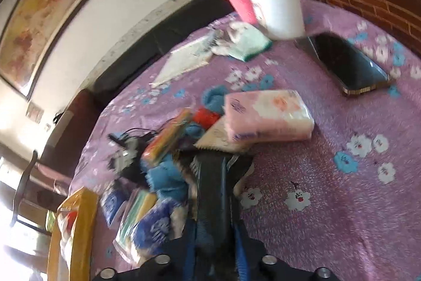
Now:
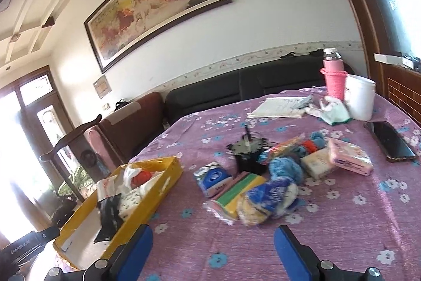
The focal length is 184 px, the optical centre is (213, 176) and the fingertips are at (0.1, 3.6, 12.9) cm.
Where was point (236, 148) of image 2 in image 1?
[117, 163]
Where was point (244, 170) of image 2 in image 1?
[136, 187]
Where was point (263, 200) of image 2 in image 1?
[147, 244]
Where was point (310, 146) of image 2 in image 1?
[203, 119]
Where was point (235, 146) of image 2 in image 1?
[117, 159]
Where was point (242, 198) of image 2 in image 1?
[130, 242]
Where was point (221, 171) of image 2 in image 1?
[116, 195]
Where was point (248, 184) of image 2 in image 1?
[139, 210]
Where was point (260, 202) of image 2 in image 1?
[145, 247]
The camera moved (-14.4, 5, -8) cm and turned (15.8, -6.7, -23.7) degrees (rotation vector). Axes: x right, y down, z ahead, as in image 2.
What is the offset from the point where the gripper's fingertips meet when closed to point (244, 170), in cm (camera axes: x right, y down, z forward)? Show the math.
Same point in image 1: (136, 187)
Lens distortion: small
With the camera's turn undone = (136, 187) rotated by (-15.8, 6.7, 23.7) degrees = (150, 209)
Disparity in x = 150 - 244 = -94 px
Pixels from centre = 150 - 213 = -63 px
Depth = (focal length * move right - pixels from centre * move ahead) / disparity = (184 * (-14.4) - (-63) * (-8)) / (-94) = (-2649.6 - 504) / (-94) = -3153.6 / (-94) = 33.5 cm
Right of the camera = (x - centre x) * depth / focal length = (244 - 213) * 33.5 / 184 = 5.6 cm
Down from the camera = (y - centre y) * depth / focal length = (170 - 176) * 33.5 / 184 = -1.1 cm
From the fingertips = (right, down, depth) - fingertips = (5.6, -1.1, 33.5) - (0.1, 3.6, 12.9) = (5.5, -4.7, 20.6) cm
Between the fingers? no
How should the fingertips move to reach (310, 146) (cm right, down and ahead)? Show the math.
Same point in image 1: (203, 119)
Lens distortion: too large to triangulate
Depth by eye ~ 29.1 cm
Right of the camera ~ 17.3 cm
Down from the camera ~ -5.4 cm
From the fingertips = (right, down, depth) - fingertips = (17.3, -5.4, 29.1) - (0.1, 3.6, 12.9) = (17.2, -9.0, 16.2) cm
Between the fingers? no
